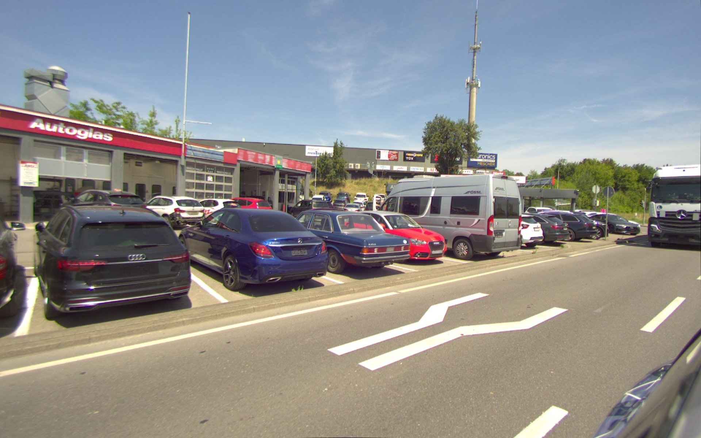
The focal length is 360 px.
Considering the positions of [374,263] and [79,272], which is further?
[374,263]

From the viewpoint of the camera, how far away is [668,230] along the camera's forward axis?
1677cm

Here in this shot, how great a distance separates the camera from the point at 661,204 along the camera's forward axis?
17039mm

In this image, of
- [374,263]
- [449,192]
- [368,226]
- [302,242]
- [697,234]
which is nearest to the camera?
[302,242]

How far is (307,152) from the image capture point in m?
78.3

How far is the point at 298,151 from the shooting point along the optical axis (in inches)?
3074

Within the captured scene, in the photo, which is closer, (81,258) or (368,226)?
(81,258)

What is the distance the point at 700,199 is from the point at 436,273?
1574cm

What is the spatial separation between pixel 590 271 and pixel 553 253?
145 inches

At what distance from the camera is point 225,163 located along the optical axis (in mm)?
25151

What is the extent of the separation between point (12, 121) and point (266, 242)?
1558 cm

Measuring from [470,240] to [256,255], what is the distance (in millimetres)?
7619

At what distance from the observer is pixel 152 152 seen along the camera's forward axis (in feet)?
66.8

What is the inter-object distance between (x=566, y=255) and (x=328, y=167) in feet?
184

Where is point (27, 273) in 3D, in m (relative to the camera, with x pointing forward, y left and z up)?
(4.39, 3.86, -0.69)

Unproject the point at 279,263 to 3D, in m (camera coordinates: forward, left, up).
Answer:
(6.26, 1.15, -0.81)

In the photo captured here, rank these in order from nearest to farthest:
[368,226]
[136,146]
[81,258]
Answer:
[81,258] < [368,226] < [136,146]

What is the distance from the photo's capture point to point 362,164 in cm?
7958

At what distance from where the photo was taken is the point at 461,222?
11.6 meters

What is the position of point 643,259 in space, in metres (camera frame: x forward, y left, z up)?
(12.02, -9.86, -1.42)

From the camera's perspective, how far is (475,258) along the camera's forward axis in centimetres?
1185

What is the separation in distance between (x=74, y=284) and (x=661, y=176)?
22.5 meters

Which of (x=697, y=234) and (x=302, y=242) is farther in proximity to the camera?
(x=697, y=234)
